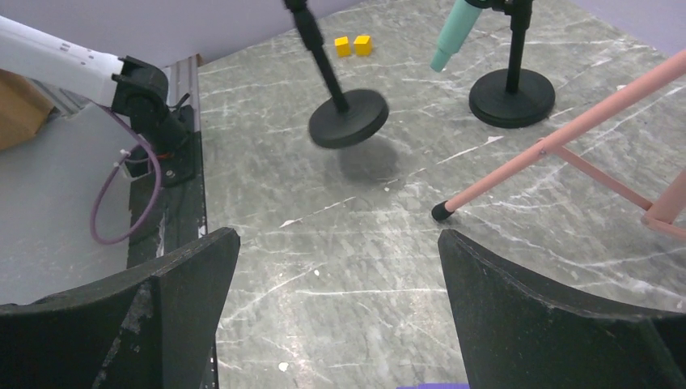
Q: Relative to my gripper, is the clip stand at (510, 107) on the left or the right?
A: right
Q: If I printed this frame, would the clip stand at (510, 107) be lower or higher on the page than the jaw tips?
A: higher
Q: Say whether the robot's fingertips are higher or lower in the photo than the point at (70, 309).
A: higher
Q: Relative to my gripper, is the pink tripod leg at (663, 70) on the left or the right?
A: right
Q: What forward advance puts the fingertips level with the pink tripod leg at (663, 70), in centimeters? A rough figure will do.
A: 12 cm
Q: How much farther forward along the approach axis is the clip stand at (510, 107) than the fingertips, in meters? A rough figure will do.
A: 0.32 m
